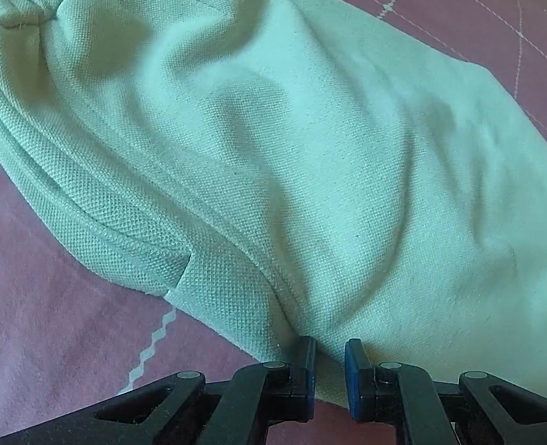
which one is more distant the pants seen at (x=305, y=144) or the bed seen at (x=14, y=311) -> the pants
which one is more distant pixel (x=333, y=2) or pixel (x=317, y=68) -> pixel (x=333, y=2)
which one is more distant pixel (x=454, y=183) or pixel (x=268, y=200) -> pixel (x=454, y=183)
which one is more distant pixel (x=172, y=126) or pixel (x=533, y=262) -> pixel (x=533, y=262)
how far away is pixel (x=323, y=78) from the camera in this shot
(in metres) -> 0.199 m
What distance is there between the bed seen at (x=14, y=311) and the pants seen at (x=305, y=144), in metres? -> 0.146 m
